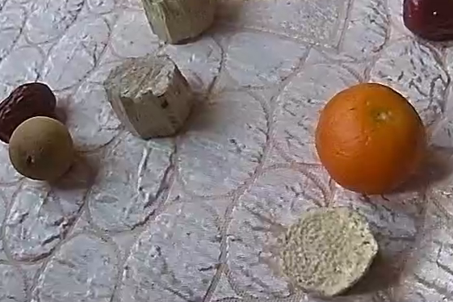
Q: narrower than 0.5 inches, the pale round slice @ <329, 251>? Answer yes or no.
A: No
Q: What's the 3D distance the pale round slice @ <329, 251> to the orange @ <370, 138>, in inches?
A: 1.3 inches
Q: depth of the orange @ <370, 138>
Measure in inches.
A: 5.3 inches
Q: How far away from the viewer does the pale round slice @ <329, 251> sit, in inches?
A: 5.3 inches
